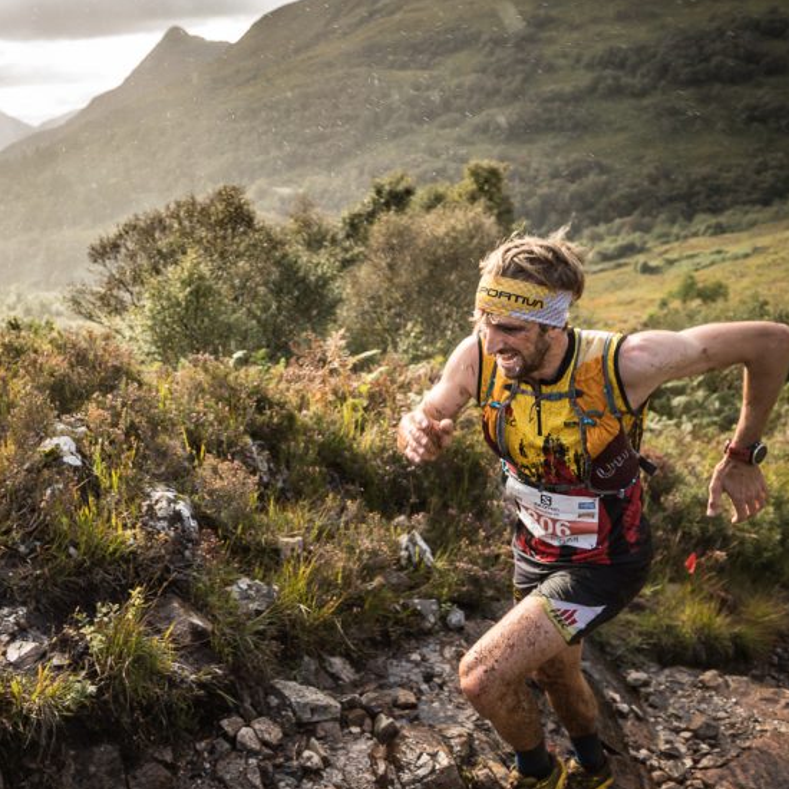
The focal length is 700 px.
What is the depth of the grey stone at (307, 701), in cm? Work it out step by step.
Opposite edges: (273, 685), (341, 706)
Physical span ≈ 38.9 cm
Apparent span = √((341 - 273)² + (706 - 685)²) = 71 px
Depth = focal length · physical span / apparent span = 700 · 38.9 / 71 = 383.5 cm
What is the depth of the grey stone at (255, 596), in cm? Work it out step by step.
Opposite edges: (228, 589), (277, 589)
Physical span ≈ 29.0 cm
Apparent span = 277 - 228 = 49 px
Depth = focal length · physical span / apparent span = 700 · 29.0 / 49 = 414.3 cm
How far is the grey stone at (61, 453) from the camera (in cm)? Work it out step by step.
Opposite edges: (39, 444), (84, 464)
Physical span ≈ 31.5 cm
Apparent span = √((84 - 39)² + (464 - 444)²) = 49 px
Depth = focal length · physical span / apparent span = 700 · 31.5 / 49 = 450.0 cm
